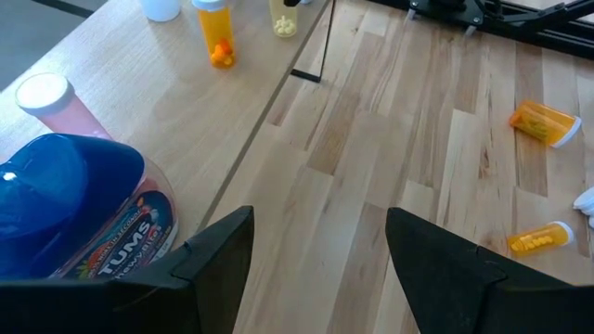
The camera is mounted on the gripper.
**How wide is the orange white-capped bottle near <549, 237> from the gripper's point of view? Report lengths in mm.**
25 millimeters

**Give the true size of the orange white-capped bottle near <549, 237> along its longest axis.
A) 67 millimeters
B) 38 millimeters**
A)

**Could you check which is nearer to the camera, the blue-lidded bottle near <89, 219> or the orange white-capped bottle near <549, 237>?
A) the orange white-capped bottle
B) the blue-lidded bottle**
B)

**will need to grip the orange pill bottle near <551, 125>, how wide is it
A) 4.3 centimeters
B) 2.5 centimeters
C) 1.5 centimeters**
A)

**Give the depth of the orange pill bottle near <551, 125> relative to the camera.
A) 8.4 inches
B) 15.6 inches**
B)

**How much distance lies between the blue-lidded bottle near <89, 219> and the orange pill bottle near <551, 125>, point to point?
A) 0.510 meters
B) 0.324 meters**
A)

